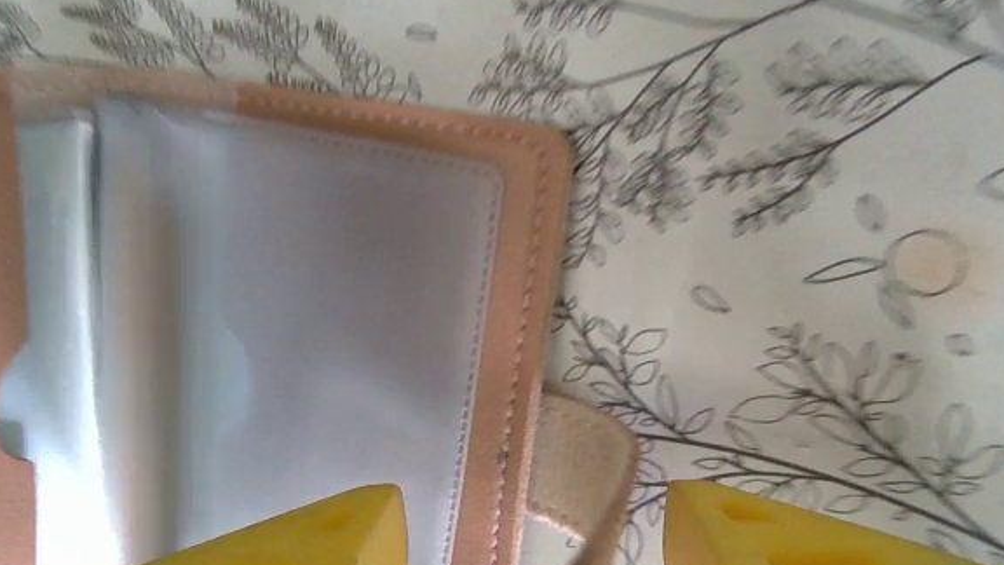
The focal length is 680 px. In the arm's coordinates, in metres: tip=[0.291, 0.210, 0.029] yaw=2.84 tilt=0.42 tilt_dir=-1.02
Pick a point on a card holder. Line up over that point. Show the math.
Card holder: at (518, 360)
Spot straight below the gripper: (569, 460)
Gap right in the picture: about -0.008 m
Gap up in the picture: about 0.016 m
Picture right, in the arm's axes = (cos(yaw), sin(yaw)) = (cos(2.84), sin(2.84)) = (-0.955, 0.297)
Picture up, in the arm's axes = (-sin(yaw), cos(yaw)) = (-0.297, -0.955)
Move = gap right * picture right + gap up * picture up = -0.008 * (-0.955, 0.297) + 0.016 * (-0.297, -0.955) = (0.003, -0.018) m
New position = tip + move = (0.291, 0.210) + (0.003, -0.018) = (0.294, 0.192) m
Distance to move = sqrt(0.003^2 + (-0.018)^2) = 0.018 m
Lined up before moving (within 0.02 m)? 0.018 < 0.02, so yes
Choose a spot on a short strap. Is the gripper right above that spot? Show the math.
Short strap: at (588, 499)
Spot straight below the gripper: (569, 460)
Gap right in the picture: about 0.003 m
Gap up in the picture: about -0.006 m
Picture right, in the arm's axes = (cos(yaw), sin(yaw)) = (cos(2.84), sin(2.84)) = (-0.955, 0.297)
Picture up, in the arm's axes = (-sin(yaw), cos(yaw)) = (-0.297, -0.955)
Move = gap right * picture right + gap up * picture up = 0.003 * (-0.955, 0.297) + (-0.006) * (-0.297, -0.955) = (-0.001, 0.007) m
New position = tip + move = (0.291, 0.210) + (-0.001, 0.007) = (0.290, 0.217) m
Distance to move = sqrt((-0.001)^2 + 0.007^2) = 0.007 m
Lined up (within 0.02 m)? 0.007 < 0.02, so yes
